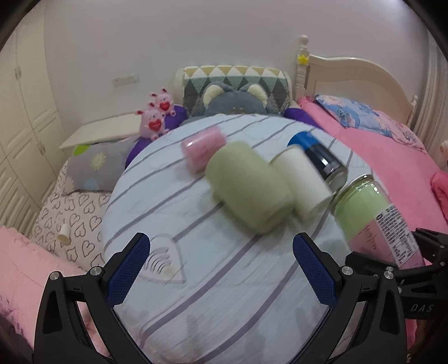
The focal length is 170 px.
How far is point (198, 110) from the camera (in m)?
0.923
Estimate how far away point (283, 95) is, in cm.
91.8
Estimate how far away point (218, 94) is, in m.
0.851
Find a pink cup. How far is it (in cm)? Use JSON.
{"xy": [203, 150], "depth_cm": 26.2}
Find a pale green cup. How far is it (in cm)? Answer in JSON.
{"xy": [249, 188], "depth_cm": 18.4}
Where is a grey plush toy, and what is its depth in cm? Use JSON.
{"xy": [238, 101], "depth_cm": 83.6}
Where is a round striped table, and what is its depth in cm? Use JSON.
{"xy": [213, 280], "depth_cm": 16.3}
